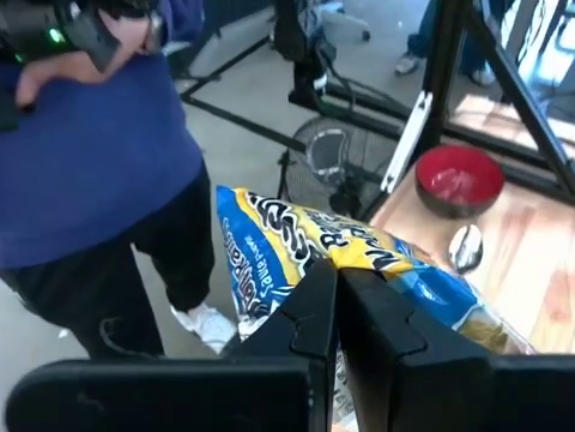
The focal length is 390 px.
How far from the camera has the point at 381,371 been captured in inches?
2.61

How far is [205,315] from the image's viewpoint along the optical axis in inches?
49.94

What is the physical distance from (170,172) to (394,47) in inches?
86.57

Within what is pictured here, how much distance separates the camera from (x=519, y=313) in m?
0.441

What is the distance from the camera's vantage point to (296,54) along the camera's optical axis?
25.71 inches

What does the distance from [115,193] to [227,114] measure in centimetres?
161.4

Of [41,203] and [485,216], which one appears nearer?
[485,216]

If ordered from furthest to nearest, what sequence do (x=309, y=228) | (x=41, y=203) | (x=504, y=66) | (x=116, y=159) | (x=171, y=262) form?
1. (x=171, y=262)
2. (x=116, y=159)
3. (x=41, y=203)
4. (x=504, y=66)
5. (x=309, y=228)

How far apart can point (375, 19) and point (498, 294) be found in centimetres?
277.4

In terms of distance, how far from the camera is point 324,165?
129.7 centimetres

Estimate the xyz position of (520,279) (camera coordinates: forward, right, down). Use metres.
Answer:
(0.469, 0.289, 0.078)

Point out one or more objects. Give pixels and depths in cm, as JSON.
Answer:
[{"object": "blue-and-yellow chip bag", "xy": [344, 243], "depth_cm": 10.3}]

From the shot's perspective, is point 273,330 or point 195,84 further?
point 195,84

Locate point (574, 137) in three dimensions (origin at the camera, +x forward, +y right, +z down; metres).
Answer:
(0.613, 0.471, -0.129)

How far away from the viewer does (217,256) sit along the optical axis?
1.555m

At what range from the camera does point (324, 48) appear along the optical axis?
2.134 ft

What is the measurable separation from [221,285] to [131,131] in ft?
2.956

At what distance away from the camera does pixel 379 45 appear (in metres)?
2.528
